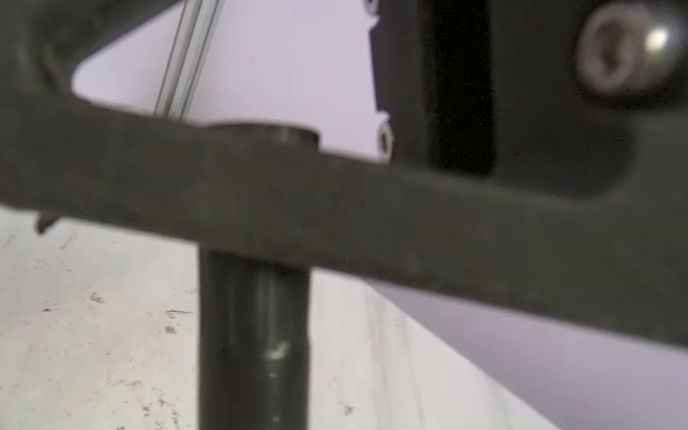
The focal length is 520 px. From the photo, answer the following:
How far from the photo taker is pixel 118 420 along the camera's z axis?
268 mm

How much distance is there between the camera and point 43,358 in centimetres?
27.5

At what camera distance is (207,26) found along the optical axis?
2.106 ft

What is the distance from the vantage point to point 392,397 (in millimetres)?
407

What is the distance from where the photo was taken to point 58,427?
246mm

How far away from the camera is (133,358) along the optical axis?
307 mm
